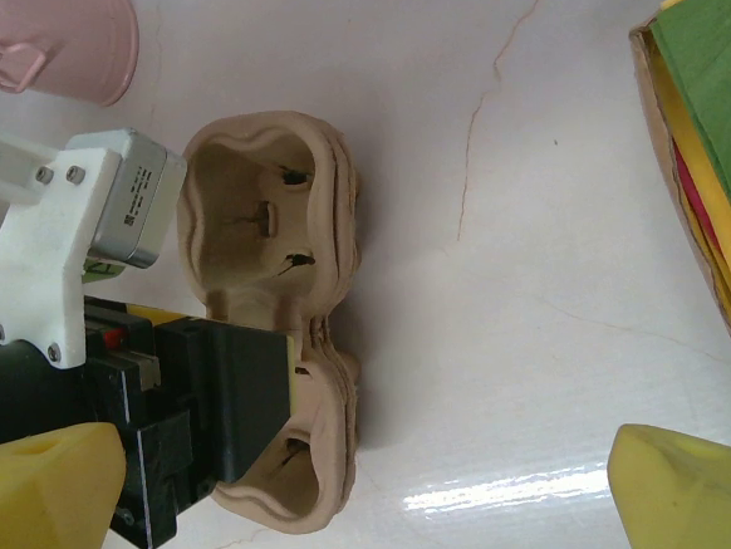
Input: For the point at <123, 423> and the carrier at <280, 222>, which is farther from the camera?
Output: the carrier at <280, 222>
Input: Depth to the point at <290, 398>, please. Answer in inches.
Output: approximately 8.0 inches
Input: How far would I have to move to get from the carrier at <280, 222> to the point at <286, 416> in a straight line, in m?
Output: approximately 0.122 meters
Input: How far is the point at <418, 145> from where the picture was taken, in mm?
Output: approximately 262 millimeters
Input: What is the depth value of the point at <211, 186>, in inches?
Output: approximately 9.8 inches
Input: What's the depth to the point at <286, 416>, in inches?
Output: approximately 7.9 inches
